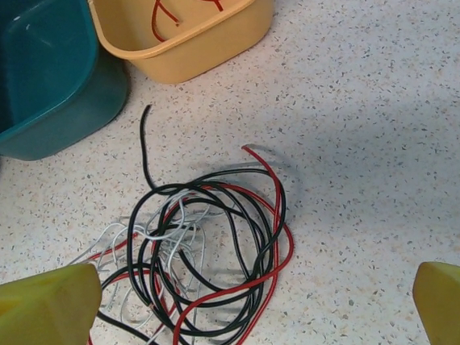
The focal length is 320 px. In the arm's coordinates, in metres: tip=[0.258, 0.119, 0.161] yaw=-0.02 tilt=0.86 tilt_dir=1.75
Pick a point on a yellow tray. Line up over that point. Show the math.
Yellow tray: at (210, 36)
Where the gripper would land: (302, 284)
Gap right in the picture ~ -0.056 m
Gap up in the picture ~ 0.186 m
Picture right, in the arm's axes = (cos(yaw), sin(yaw)) = (cos(-0.02), sin(-0.02)) = (1.000, -0.020)
Picture up, in the arm's axes = (-sin(yaw), cos(yaw)) = (0.020, 1.000)
Move = gap right * picture right + gap up * picture up = -0.056 * (1.000, -0.020) + 0.186 * (0.020, 1.000) = (-0.052, 0.187) m
Goal = tip + move = (0.258, 0.119) + (-0.052, 0.187) = (0.206, 0.306) m
Distance to move = sqrt((-0.052)**2 + 0.187**2) = 0.194 m
Already lined up (within 0.02 m)? 0.194 >= 0.02, so no
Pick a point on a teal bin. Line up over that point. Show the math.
Teal bin: at (59, 87)
Where the gripper would land: (302, 284)
Gap right in the picture ~ -0.252 m
Gap up in the picture ~ 0.205 m
Picture right, in the arm's axes = (cos(yaw), sin(yaw)) = (cos(-0.02), sin(-0.02)) = (1.000, -0.020)
Picture up, in the arm's axes = (-sin(yaw), cos(yaw)) = (0.020, 1.000)
Move = gap right * picture right + gap up * picture up = -0.252 * (1.000, -0.020) + 0.205 * (0.020, 1.000) = (-0.248, 0.210) m
Goal = tip + move = (0.258, 0.119) + (-0.248, 0.210) = (0.010, 0.329) m
Distance to move = sqrt((-0.248)**2 + 0.210**2) = 0.325 m
Already lined up (within 0.02 m)? 0.325 >= 0.02, so no
